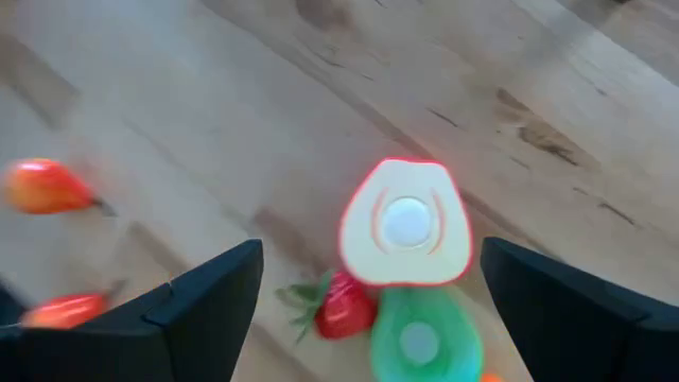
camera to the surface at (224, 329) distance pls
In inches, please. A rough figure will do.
Roughly 3 in
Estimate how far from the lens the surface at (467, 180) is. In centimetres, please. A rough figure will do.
Roughly 17 cm
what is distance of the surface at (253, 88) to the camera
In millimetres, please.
Roughly 181 mm
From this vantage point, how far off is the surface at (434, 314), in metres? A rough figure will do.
Roughly 0.15 m
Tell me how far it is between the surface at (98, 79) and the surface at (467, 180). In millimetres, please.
Roughly 212 mm
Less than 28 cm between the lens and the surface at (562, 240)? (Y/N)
Y
